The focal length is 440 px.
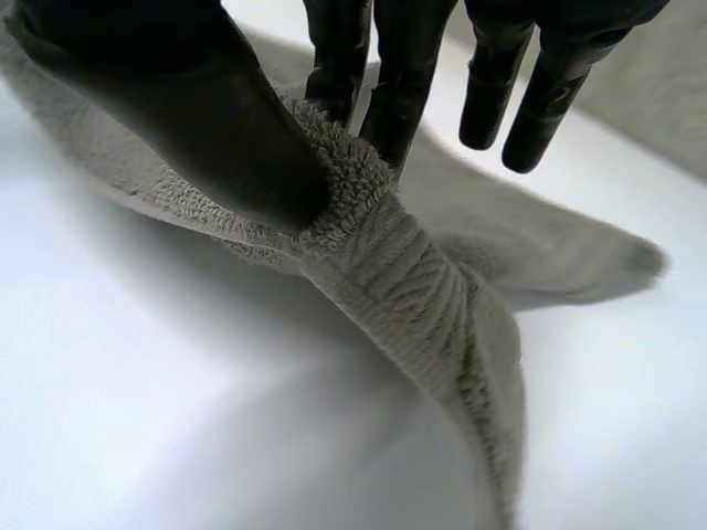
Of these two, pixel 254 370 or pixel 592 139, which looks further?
pixel 592 139

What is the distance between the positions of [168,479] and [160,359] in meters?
0.051

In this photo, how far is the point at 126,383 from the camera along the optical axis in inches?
7.28

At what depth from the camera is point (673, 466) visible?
0.220 metres

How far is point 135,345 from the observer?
0.196m

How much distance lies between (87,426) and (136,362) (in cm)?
3.0

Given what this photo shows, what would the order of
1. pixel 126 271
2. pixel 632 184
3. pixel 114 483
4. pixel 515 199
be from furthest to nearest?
pixel 632 184 > pixel 515 199 > pixel 126 271 > pixel 114 483

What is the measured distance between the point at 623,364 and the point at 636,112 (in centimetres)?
47.4

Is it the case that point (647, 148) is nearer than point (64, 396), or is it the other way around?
point (64, 396)

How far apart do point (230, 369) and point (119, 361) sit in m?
0.048

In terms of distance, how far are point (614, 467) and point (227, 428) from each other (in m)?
0.186

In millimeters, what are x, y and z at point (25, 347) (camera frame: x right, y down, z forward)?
(-141, 37, 187)

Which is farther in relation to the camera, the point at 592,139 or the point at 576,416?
the point at 592,139

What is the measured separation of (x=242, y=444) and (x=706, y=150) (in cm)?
65.0

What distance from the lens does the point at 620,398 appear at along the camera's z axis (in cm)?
24.5

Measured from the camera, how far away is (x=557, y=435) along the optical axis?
217mm

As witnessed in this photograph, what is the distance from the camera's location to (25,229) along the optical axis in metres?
0.227

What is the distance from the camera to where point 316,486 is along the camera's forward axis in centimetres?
17.5

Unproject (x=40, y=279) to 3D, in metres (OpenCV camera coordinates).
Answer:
(-0.150, 0.009, 0.209)

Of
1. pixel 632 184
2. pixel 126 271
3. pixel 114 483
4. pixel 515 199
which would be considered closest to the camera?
pixel 114 483

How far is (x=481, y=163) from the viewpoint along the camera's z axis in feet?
1.384

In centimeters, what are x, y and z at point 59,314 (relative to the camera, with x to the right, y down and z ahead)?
(-13.4, 2.4, 19.9)

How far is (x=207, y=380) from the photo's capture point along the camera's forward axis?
7.60 inches
